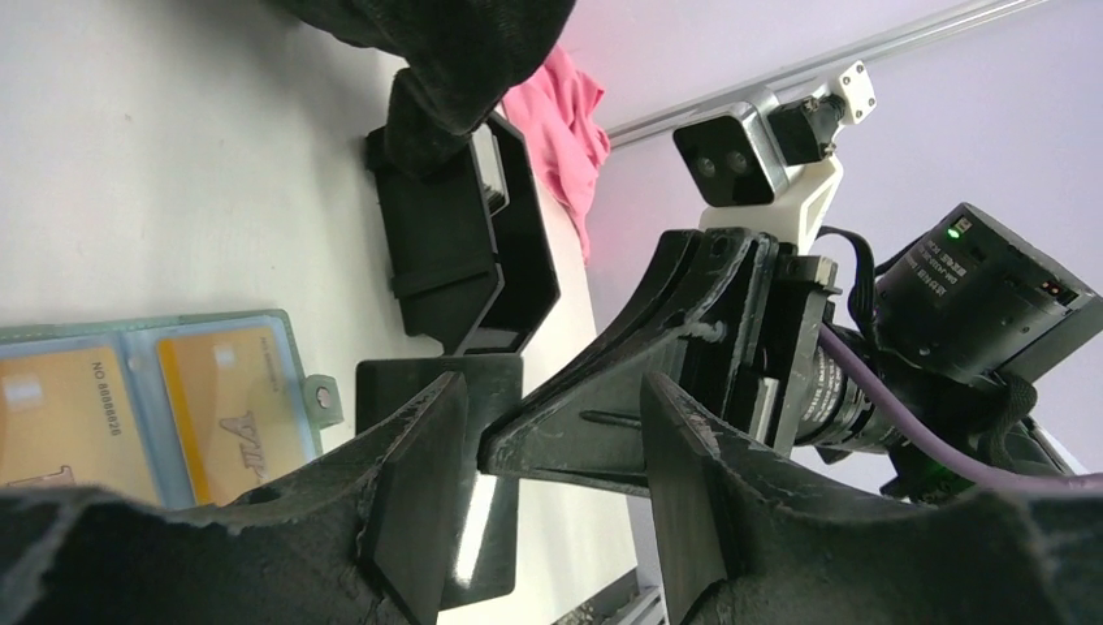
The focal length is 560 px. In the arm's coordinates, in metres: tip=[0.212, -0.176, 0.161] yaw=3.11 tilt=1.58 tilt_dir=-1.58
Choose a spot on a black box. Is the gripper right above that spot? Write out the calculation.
Black box: at (449, 248)
Going straight down, the gripper lands at: (162, 481)
Error right in the picture ≈ 0.080 m
Error up in the picture ≈ 0.182 m
Picture right, in the arm's axes = (cos(yaw), sin(yaw)) = (cos(3.11), sin(3.11)) = (-1.000, 0.032)
Picture up, in the arm's axes = (-sin(yaw), cos(yaw)) = (-0.032, -1.000)
Move = error right × picture right + error up × picture up = 0.080 × (-1.000, 0.032) + 0.182 × (-0.032, -1.000) = (-0.086, -0.179) m
Goal = tip + move = (0.212, -0.176) + (-0.086, -0.179) = (0.126, -0.355) m
Length of the move = √((-0.086)² + (-0.179)²) = 0.199 m
Lined up (within 0.02 m)? 0.199 ≥ 0.02, so no
